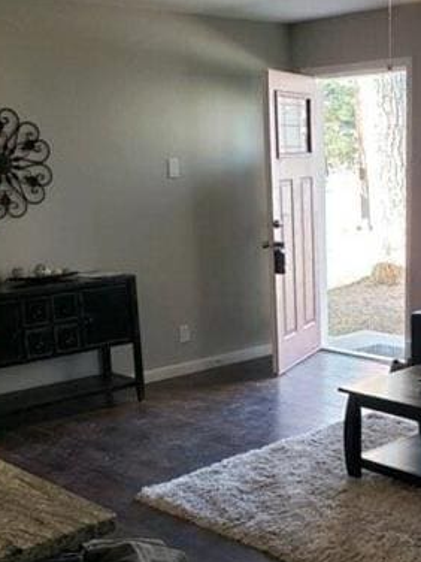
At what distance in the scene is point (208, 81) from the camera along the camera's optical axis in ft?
19.8

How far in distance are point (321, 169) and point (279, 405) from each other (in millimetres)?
2127

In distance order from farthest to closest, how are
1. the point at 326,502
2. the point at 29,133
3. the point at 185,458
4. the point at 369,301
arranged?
the point at 369,301, the point at 29,133, the point at 185,458, the point at 326,502

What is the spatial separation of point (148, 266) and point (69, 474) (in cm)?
205

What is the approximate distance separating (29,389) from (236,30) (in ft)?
9.60

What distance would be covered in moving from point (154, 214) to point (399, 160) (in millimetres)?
3929

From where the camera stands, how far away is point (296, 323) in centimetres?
605

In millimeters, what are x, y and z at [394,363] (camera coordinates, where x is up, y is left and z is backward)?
(-538, -1204, -5330)

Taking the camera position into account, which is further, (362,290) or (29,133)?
(362,290)

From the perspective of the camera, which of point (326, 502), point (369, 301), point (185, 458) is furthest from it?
point (369, 301)

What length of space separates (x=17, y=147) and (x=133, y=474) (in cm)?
217

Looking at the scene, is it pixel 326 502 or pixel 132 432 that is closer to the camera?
pixel 326 502

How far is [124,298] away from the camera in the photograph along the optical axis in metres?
5.21

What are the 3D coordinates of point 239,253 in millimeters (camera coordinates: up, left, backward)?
(202, -224, -6345)

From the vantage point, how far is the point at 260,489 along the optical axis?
11.9 ft

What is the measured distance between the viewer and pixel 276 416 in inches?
189

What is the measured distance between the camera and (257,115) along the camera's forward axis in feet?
20.9

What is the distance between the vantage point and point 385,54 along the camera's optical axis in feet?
19.1

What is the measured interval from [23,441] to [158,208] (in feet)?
6.44

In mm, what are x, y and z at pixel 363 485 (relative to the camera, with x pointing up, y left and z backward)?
(-909, -681, -3602)

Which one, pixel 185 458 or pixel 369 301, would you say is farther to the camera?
pixel 369 301

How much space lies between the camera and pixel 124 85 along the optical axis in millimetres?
5590

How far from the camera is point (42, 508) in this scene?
1.44 meters
